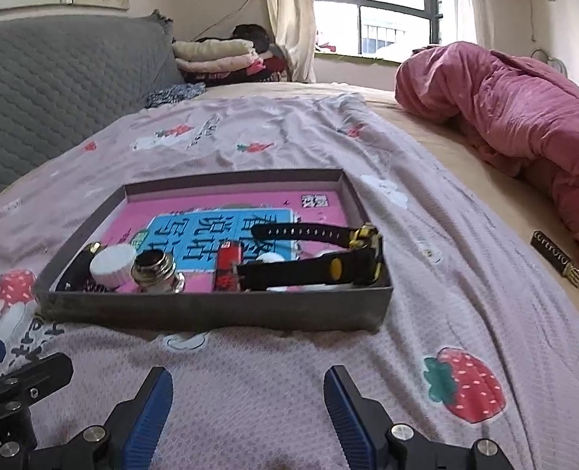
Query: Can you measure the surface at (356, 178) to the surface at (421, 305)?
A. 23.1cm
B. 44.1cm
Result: A.
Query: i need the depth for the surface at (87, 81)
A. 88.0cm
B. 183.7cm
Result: A.
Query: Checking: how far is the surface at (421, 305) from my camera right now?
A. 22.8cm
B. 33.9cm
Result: A.
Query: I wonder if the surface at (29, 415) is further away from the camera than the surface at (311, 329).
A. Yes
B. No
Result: B.
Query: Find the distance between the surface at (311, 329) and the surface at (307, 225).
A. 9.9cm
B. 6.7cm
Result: A.
